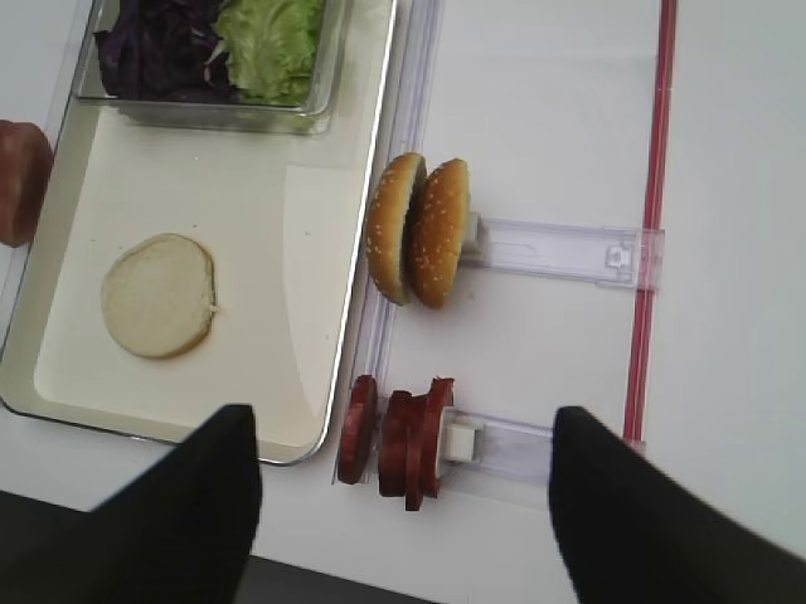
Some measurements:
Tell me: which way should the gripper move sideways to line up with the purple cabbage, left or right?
Left.
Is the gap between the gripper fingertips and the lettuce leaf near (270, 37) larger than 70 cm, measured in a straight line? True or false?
False.
